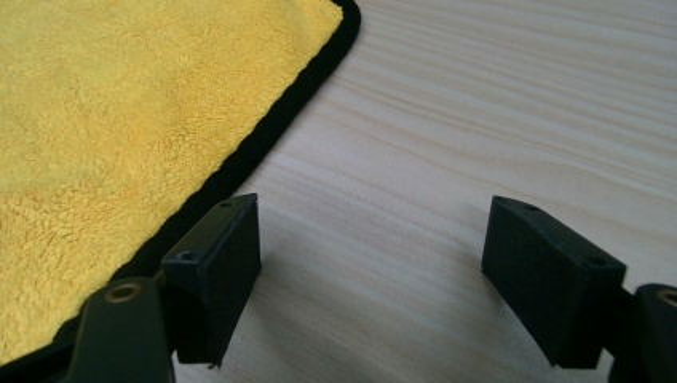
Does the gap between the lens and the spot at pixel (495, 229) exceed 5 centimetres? Yes
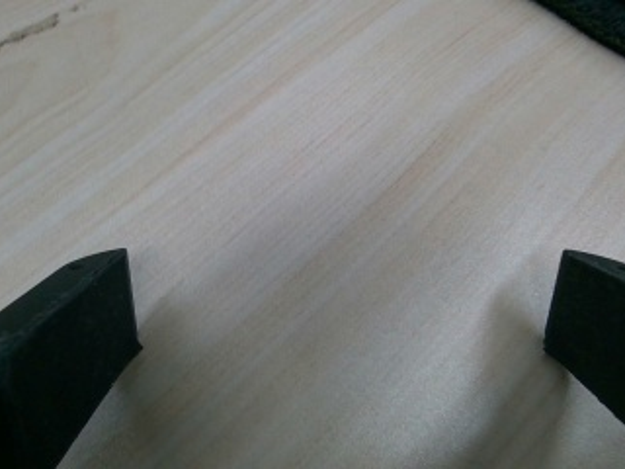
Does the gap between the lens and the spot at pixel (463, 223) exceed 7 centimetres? Yes
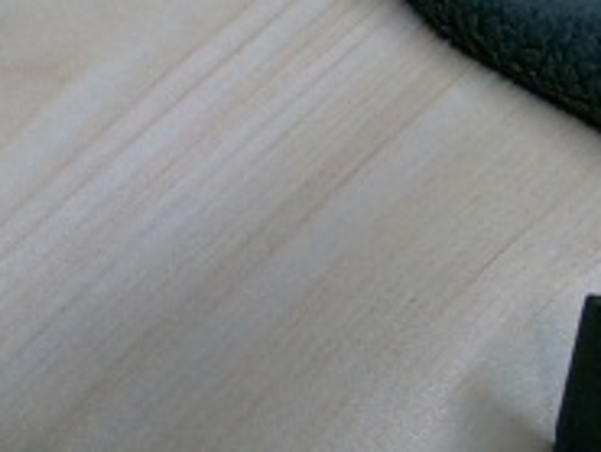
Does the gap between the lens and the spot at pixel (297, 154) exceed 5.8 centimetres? Yes
